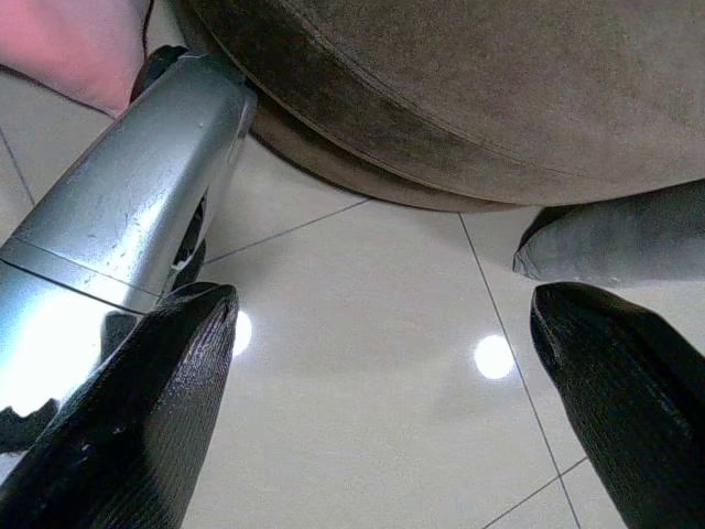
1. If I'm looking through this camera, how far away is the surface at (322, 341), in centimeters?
The distance between the lens and the surface at (322, 341) is 61.8 cm.
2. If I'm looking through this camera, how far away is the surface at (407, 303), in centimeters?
The distance between the lens and the surface at (407, 303) is 66.6 cm.
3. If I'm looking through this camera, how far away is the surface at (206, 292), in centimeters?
The distance between the lens and the surface at (206, 292) is 9.4 cm.
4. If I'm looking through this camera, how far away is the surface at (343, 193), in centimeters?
The distance between the lens and the surface at (343, 193) is 64.8 cm.
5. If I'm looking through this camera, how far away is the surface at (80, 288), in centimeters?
The distance between the lens and the surface at (80, 288) is 20.0 cm.
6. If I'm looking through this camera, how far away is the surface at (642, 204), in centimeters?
The distance between the lens and the surface at (642, 204) is 55.9 cm.
